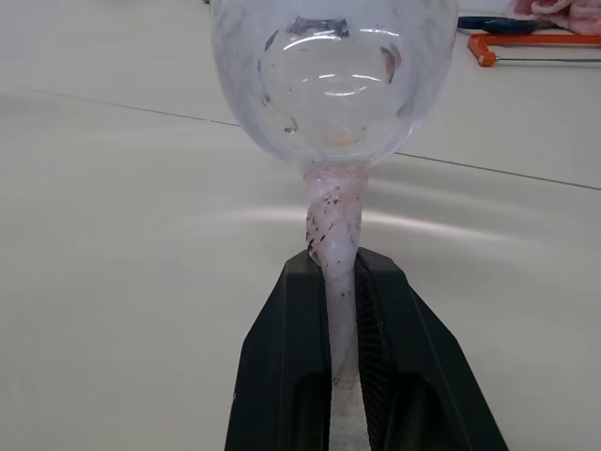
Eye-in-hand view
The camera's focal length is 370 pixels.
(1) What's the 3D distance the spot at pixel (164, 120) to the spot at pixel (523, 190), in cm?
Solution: about 24.3 cm
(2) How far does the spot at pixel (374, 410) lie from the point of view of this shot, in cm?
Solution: about 6.8 cm
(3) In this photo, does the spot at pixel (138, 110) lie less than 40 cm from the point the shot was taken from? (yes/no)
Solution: yes
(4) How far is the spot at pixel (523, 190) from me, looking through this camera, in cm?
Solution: about 22.2 cm
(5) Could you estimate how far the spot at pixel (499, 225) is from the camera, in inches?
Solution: about 7.8 in
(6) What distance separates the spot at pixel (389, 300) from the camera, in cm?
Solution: about 7.0 cm
